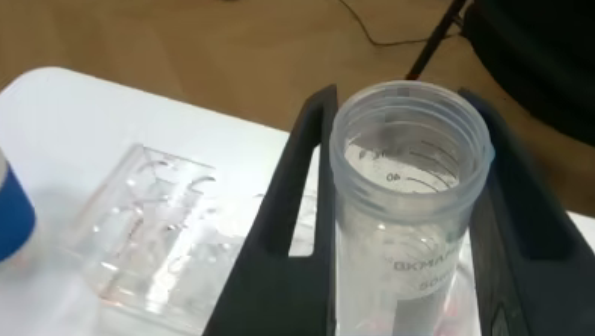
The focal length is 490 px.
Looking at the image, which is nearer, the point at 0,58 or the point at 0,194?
the point at 0,194

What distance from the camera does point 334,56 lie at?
1.55m

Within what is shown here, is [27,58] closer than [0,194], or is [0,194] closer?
[0,194]

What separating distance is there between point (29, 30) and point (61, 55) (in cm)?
17.9

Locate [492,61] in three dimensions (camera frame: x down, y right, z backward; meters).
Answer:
(-0.208, 0.383, -0.904)

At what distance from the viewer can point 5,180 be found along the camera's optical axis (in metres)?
0.33

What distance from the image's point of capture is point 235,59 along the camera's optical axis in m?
1.54

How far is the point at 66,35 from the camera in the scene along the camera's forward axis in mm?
1626

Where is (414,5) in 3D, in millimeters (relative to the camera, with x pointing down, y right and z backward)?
(-593, 428, -1703)

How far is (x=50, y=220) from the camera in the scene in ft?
1.26

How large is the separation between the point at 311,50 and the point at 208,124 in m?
1.19

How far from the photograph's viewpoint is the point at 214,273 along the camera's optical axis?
0.34 metres

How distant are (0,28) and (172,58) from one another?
0.59m

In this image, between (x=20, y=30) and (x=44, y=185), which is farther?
(x=20, y=30)

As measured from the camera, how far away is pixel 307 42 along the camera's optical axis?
5.213 ft

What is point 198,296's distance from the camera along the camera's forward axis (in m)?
0.34

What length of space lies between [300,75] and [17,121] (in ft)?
3.66

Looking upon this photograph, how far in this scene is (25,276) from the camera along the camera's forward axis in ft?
1.18

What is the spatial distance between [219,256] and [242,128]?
5.05 inches

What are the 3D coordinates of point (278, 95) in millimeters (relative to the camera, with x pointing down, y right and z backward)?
(-215, -51, -1451)

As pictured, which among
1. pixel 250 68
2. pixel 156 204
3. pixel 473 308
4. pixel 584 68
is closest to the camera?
pixel 473 308

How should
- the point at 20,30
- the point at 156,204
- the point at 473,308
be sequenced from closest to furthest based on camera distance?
the point at 473,308, the point at 156,204, the point at 20,30

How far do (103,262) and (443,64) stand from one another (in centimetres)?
139.9
